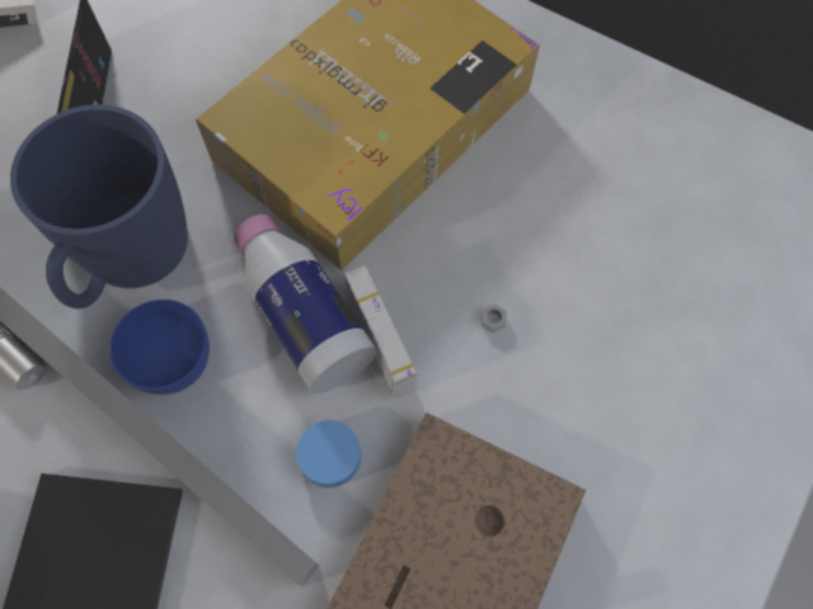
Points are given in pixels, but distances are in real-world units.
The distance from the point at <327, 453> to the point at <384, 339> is 8.0 cm.
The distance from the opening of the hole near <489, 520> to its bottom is 0.9 cm.
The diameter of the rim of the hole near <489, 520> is 1.8 cm.
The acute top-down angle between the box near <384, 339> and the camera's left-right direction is 66°.
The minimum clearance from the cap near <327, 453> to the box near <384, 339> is 3.7 cm.
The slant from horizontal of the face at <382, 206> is 90°.
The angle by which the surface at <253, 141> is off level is 0°.
